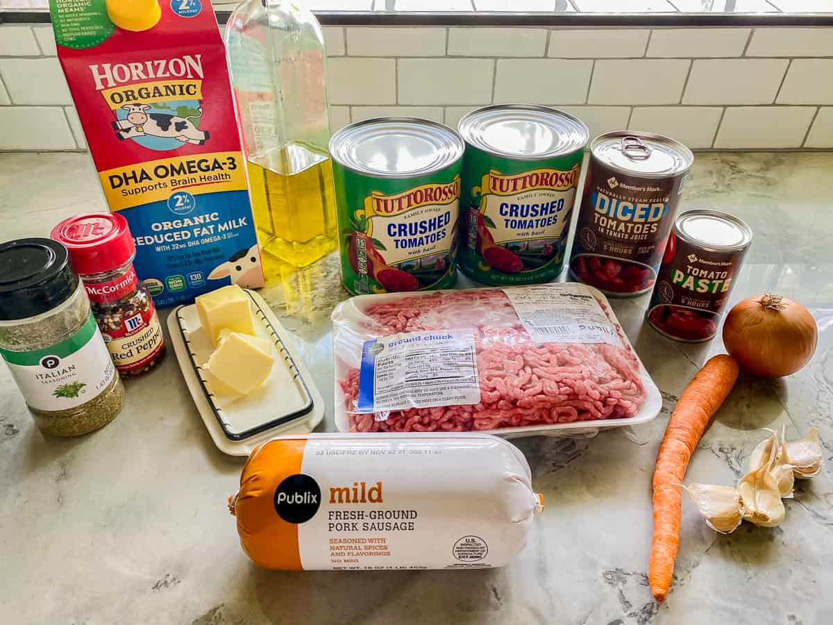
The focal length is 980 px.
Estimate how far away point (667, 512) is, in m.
0.616
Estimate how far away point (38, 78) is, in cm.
91.1
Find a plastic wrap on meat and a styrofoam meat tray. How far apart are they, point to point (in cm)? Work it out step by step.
Plastic wrap on meat: at (504, 369), depth ≈ 66.7 cm
Styrofoam meat tray: at (355, 342), depth ≈ 70.5 cm
Offset across the image ≈ 10.5 cm
Depth offset = 70.5 − 66.7 = 3.8 cm
Total distance = √(offset across the image² + depth offset²) = √(10.5² + 3.8²) = 11.2 cm
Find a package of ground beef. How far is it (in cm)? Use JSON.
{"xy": [487, 362], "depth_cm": 67.0}
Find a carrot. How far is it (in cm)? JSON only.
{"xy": [678, 461], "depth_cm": 64.5}
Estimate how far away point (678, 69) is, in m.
0.927
